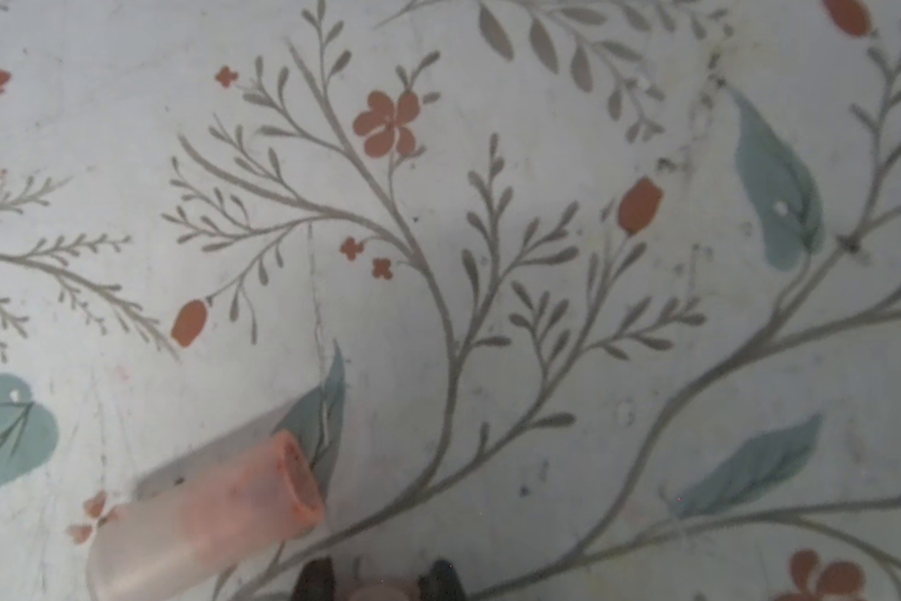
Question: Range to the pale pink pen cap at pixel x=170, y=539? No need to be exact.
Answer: Roughly 0.09 meters.

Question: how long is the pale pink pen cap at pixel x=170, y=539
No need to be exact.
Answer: Roughly 0.04 meters at its longest.

